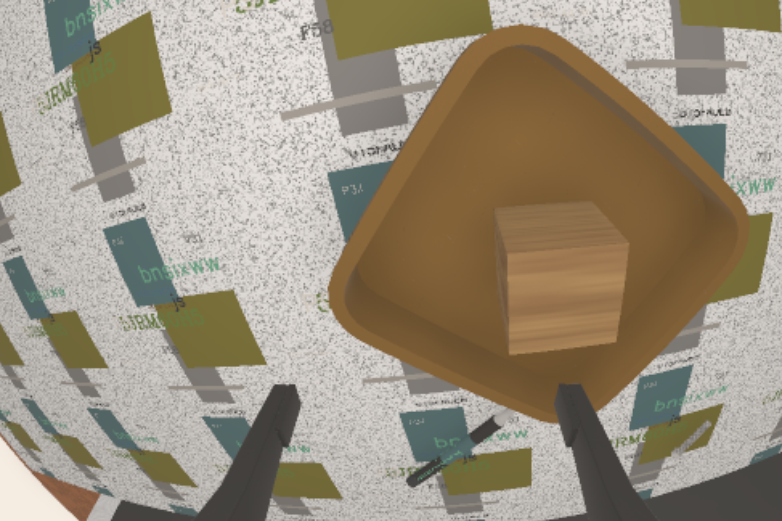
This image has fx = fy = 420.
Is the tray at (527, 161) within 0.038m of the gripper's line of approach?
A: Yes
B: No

B

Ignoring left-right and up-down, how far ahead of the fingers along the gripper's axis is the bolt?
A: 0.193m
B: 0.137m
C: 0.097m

C

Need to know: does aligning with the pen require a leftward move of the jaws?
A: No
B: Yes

A

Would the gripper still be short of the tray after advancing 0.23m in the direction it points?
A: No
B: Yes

A

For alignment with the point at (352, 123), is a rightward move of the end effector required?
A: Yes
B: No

B

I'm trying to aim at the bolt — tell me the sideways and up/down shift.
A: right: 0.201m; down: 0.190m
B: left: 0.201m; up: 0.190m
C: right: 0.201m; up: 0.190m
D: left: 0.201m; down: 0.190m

A

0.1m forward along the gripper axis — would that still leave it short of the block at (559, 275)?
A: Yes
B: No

B

